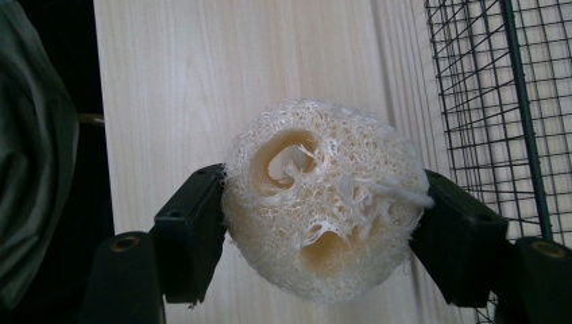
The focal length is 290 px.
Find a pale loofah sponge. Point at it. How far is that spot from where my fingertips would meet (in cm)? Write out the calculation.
Where the fingertips would meet: pixel (308, 178), depth: about 11.2 cm
Pale loofah sponge: pixel (327, 199), depth: about 7.9 cm
Forward = object depth - fingertip depth = 7.9 - 11.2 = -3.3 cm
Right of the fingertips: about 0.2 cm
Down from the fingertips: about 0.4 cm
Distance = sqrt(forward^2 + right^2 + down^2) = sqrt((-3.3)^2 + 0.2^2 + 0.4^2) = 3.3 cm
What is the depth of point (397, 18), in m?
0.214
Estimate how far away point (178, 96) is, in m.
0.218
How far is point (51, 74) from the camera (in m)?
0.311
